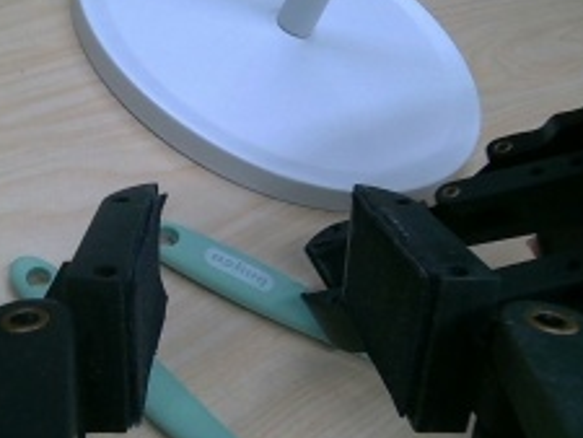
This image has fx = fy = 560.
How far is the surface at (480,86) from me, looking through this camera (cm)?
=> Somewhere near 34.5 centimeters.
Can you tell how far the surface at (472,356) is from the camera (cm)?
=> About 8.4 centimeters.
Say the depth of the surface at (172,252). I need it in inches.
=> Close to 7.0 inches.
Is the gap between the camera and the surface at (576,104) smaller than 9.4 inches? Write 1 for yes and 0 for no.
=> 0
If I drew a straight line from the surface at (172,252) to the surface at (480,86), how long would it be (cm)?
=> 23.8 centimeters
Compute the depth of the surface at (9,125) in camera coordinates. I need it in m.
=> Roughly 0.188 meters.
